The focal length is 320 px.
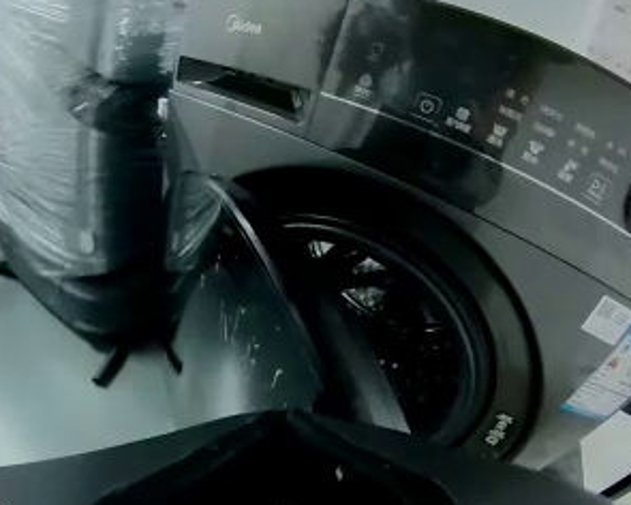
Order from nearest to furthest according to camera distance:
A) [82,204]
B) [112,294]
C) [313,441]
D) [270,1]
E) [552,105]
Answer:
[313,441] < [552,105] < [270,1] < [82,204] < [112,294]

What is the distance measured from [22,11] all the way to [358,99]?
684mm

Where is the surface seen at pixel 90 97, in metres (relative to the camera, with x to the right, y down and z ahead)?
(-0.402, -0.287, 0.475)

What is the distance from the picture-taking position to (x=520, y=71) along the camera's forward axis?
0.183 metres

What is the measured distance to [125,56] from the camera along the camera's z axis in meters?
0.484

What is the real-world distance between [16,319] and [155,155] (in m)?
0.650

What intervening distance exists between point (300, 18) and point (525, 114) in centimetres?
18.6

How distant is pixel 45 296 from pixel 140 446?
0.934 m

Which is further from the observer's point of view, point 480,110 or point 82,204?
point 82,204

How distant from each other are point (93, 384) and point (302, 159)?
0.772m

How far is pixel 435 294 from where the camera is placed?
10.51 inches

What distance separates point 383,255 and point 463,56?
164 mm

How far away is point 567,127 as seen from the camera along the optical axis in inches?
7.17

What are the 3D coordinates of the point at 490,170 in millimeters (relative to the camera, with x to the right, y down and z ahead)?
(123, -57, 212)

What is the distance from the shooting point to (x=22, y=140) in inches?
19.50

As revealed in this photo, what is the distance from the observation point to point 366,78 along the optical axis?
0.226m

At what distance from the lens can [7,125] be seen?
492 mm

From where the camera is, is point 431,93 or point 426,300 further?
point 426,300

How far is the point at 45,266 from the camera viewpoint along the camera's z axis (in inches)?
25.27

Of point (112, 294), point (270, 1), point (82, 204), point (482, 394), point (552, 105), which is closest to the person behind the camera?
point (552, 105)

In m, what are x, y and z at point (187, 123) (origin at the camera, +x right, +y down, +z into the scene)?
(-0.143, -0.148, 0.334)

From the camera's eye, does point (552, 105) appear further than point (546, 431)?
No

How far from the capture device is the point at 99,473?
0.055 meters
